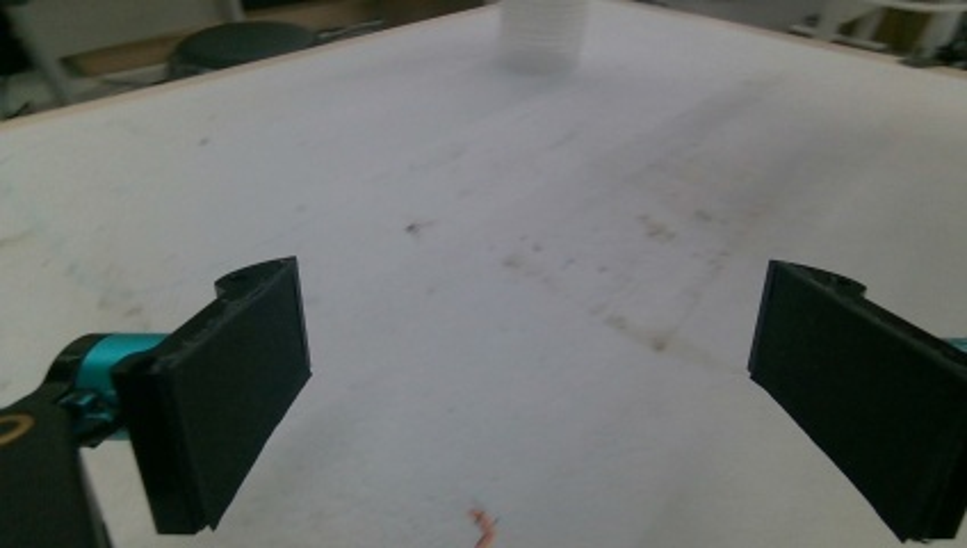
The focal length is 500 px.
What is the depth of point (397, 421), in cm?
15.6
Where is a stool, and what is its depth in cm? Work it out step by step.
Position in the image: (233, 44)
Edges: (170, 59), (303, 27)
Size in the image = √((303 - 170)² + (59 - 27)²) = 137 px
True size ≈ 30.3 cm
Distance = focal length × true size / size in the image = 500 × 30.3 / 137 = 110.6 cm
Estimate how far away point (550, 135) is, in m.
0.32
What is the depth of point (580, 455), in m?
0.15
